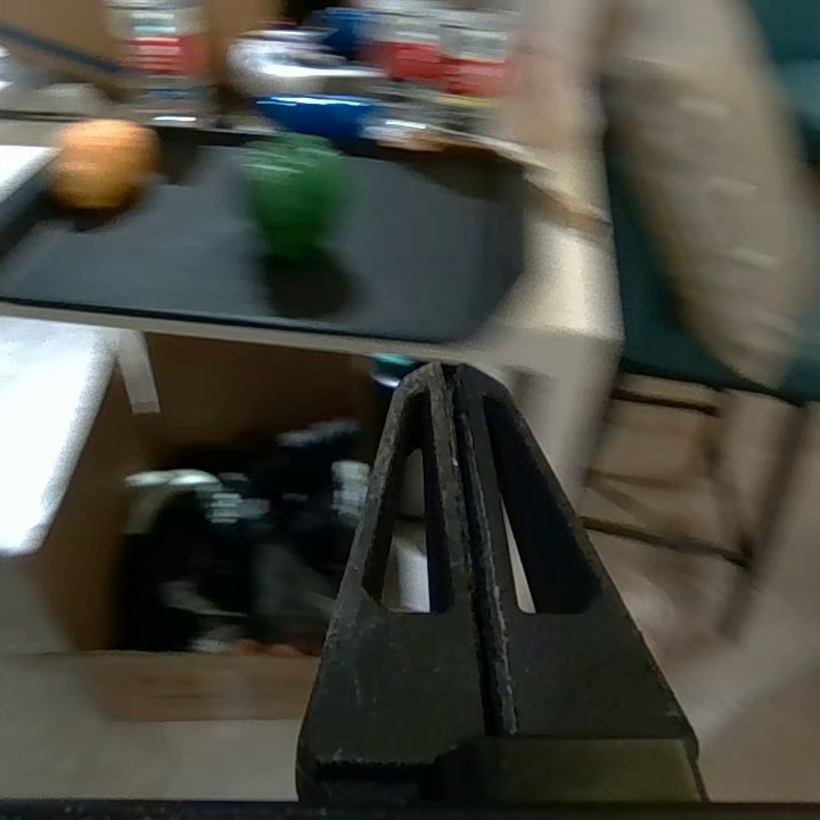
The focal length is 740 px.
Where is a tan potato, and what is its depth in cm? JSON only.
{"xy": [104, 161], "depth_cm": 59.7}
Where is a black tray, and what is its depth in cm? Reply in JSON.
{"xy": [412, 277], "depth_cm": 54.0}
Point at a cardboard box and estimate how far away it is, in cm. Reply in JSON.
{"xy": [235, 388], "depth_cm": 129.7}
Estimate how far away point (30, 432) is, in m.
1.581
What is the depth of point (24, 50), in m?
0.745
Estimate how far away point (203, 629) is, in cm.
116.2
